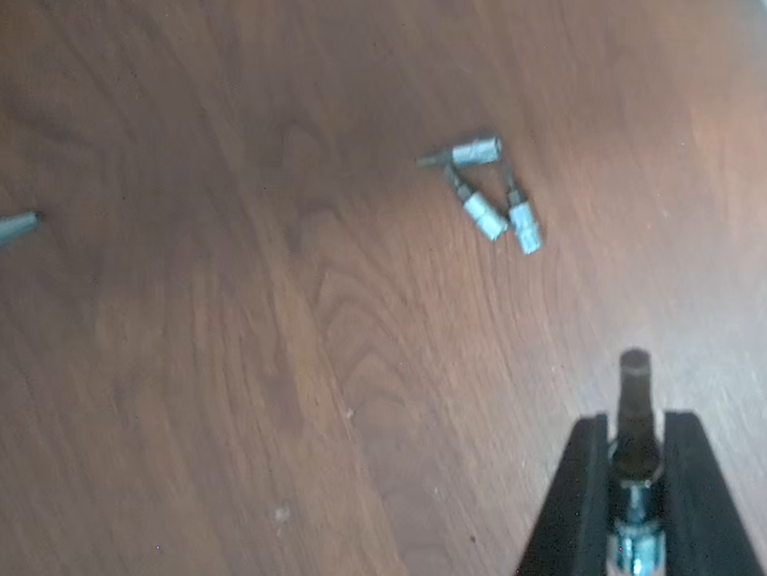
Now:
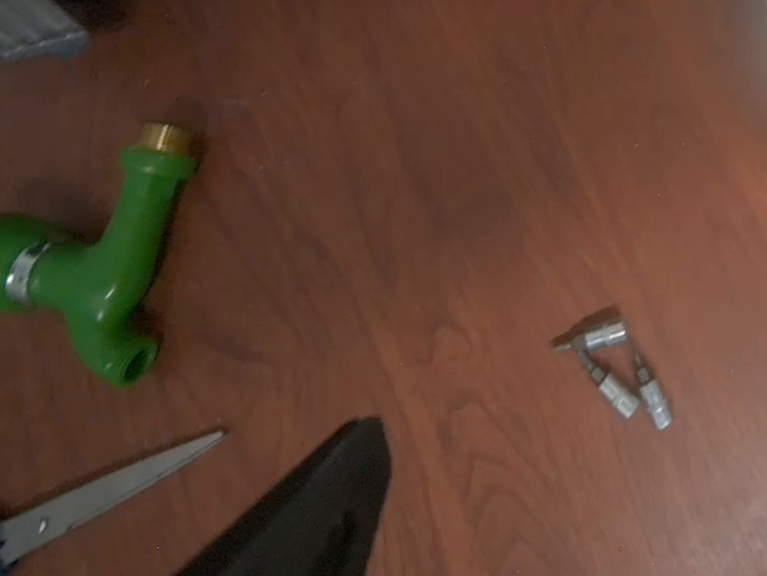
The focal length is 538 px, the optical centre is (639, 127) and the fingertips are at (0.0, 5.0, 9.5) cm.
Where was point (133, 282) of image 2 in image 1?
out of view
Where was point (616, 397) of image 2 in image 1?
[482, 216]
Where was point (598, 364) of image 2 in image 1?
[465, 181]
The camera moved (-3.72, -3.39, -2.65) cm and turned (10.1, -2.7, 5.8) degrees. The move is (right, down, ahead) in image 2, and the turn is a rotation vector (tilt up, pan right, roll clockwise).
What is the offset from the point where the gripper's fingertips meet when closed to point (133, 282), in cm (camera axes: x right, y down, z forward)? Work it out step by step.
Match in image 1: out of view, so can't triangulate
Estimated depth ≈ 23.8 cm
Right of the camera ≈ -22.4 cm
Down from the camera ≈ 6.4 cm
Offset = (right, down, depth) - fingertips = (-22.4, 6.4, 23.8) - (0.0, 5.0, 9.5) = (-22.4, 1.4, 14.3) cm
Between the fingers? no
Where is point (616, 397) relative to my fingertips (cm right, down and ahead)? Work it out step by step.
Match in image 1: (482, 216)
Lens distortion: small
Corrected for the turn = (482, 216) rotated by (-10.1, 2.7, -5.8) degrees = (517, 331)
Shift in x = 517 - 616 = -99 px
Pixels from centre = 517 - 639 = -122 px
Depth = (focal length * move right - pixels from centre * move ahead) / shift = (538 * (-3.72) - (-122) * (-2.65)) / (-99) = (-2001.36 - 323.3) / (-99) = -2324.66 / (-99) = 23.5 cm
Right of the camera ≈ -1.0 cm
Down from the camera ≈ 10.9 cm
Offset = (right, down, depth) - fingertips = (-1.0, 10.9, 23.5) - (0.0, 5.0, 9.5) = (-1.0, 5.9, 14.0) cm
Between the fingers? no
